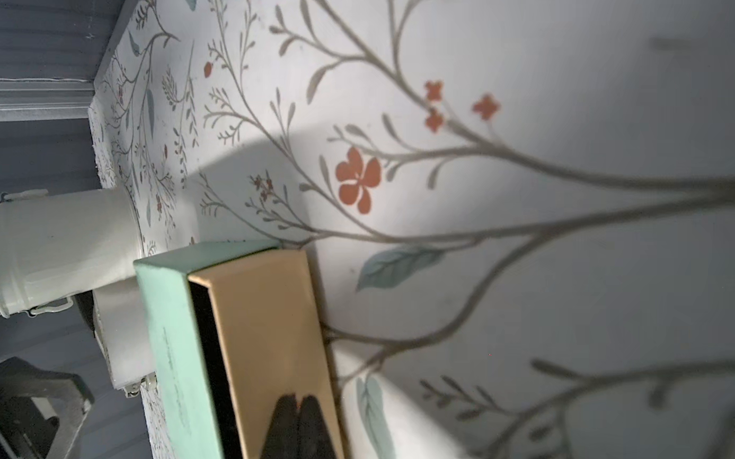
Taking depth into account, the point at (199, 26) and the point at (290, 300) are 0.113m apart.
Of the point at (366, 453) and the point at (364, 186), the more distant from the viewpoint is the point at (366, 453).
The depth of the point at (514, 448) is 0.075m.
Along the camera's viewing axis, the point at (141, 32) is 0.196m out.
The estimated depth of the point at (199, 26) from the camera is 0.134m.
